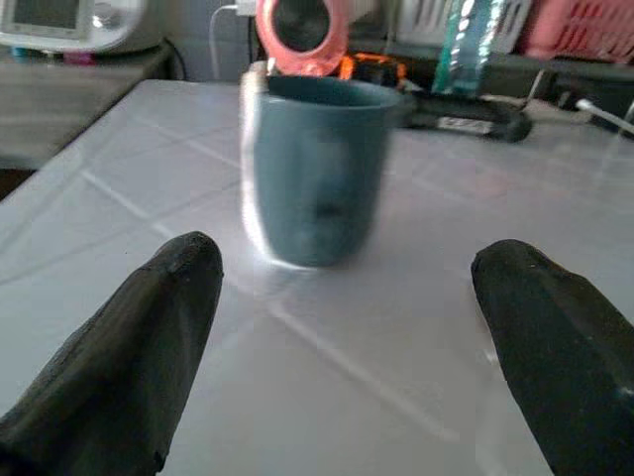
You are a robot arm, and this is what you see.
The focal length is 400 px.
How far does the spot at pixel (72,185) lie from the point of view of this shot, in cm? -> 28.0 centimetres
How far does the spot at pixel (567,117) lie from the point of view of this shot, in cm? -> 63.8 centimetres
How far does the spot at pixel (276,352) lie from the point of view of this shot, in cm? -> 16.6 centimetres
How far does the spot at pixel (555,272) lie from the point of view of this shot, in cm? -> 8.0 centimetres
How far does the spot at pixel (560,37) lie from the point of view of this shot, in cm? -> 68.1 centimetres
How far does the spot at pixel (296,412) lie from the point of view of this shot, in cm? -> 14.4 centimetres
